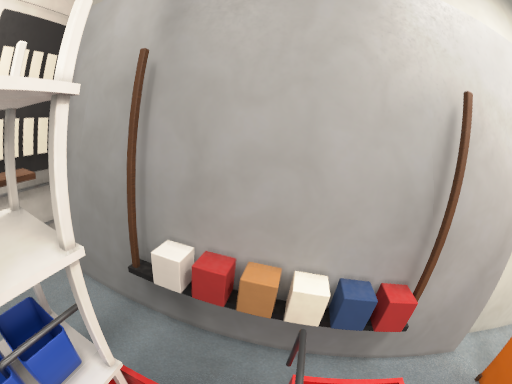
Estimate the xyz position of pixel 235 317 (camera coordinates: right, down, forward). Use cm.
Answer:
(-15.6, 95.6, 153.8)

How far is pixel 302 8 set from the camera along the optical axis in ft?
3.269

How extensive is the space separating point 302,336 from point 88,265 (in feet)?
7.444

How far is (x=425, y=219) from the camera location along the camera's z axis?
1.110m

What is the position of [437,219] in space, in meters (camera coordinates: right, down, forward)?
(1.136, 0.172, 1.091)

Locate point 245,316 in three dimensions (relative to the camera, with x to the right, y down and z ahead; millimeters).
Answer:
(-79, 931, 1516)

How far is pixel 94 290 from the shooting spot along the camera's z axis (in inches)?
67.66

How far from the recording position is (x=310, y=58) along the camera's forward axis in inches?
41.98

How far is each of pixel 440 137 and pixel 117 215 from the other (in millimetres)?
2320

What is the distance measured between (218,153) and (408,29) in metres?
1.414

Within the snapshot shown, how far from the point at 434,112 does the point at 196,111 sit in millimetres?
1423

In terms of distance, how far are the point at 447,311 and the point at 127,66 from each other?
3.123 meters

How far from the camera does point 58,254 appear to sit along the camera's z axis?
39.0 cm

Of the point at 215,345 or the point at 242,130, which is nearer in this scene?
the point at 242,130

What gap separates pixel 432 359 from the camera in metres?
1.223

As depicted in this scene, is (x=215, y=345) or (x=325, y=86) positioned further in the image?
(x=215, y=345)

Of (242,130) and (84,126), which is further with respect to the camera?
(84,126)

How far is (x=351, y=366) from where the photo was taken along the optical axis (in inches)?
52.49

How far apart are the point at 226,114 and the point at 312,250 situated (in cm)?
94.3

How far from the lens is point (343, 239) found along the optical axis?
4.087 feet

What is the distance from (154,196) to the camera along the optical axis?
144.6cm
